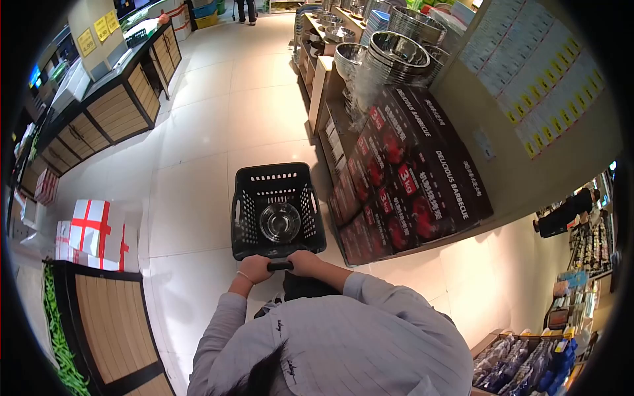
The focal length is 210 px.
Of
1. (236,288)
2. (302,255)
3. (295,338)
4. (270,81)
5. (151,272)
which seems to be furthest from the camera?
(270,81)

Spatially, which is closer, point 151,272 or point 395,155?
point 395,155

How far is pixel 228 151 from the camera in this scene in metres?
1.572

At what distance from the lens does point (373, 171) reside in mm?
772

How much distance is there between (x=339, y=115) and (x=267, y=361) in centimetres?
135.5

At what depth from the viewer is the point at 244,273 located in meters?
0.500

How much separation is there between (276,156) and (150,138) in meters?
1.457

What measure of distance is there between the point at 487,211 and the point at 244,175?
106.8cm

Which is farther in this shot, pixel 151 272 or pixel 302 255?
pixel 151 272

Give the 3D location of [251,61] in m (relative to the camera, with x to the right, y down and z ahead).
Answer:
(-0.771, -1.624, 1.877)

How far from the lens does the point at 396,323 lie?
0.219 m

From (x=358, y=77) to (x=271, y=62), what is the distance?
1.781 meters

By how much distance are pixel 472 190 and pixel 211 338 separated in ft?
2.414

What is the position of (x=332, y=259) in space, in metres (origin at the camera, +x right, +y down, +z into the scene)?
(0.099, 0.406, 1.390)

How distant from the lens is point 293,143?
169.9 cm

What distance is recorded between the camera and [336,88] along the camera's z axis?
114.5 cm

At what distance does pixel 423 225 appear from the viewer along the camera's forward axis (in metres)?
0.534

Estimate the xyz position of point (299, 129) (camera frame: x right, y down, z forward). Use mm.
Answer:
(-169, -641, 1748)

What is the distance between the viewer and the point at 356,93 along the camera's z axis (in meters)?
0.789

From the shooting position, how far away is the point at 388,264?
148.7 centimetres

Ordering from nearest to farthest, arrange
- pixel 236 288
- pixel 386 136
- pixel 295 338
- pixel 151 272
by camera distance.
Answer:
1. pixel 295 338
2. pixel 236 288
3. pixel 386 136
4. pixel 151 272

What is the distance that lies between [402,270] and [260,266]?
4.335 ft

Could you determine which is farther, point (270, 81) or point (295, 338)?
point (270, 81)
